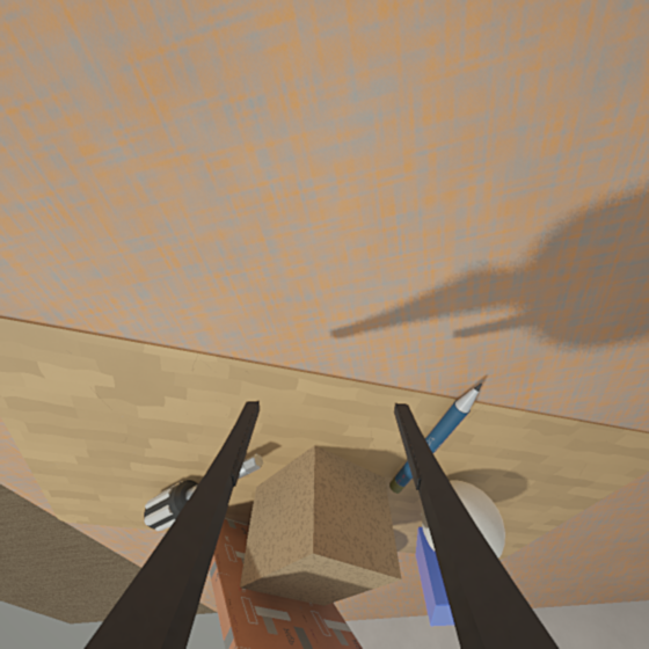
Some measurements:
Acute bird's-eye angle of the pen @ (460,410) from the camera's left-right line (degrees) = 74
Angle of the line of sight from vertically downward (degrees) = 36
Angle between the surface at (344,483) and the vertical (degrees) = 0
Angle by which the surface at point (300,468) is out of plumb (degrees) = 0
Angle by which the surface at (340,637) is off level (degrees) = 44
